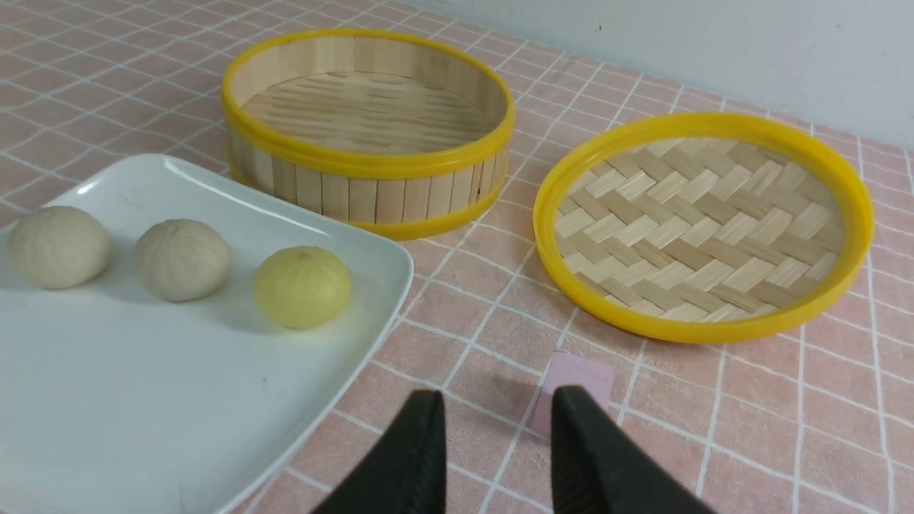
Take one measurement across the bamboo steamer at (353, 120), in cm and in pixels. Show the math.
Real size ≈ 22.4 cm
Edge pixels: (225, 77), (506, 171)
Size in pixels = sqrt((506 - 225)^2 + (171 - 77)^2) = 296 px
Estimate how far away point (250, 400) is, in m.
0.34
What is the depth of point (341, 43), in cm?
58.4
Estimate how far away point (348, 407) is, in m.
0.35
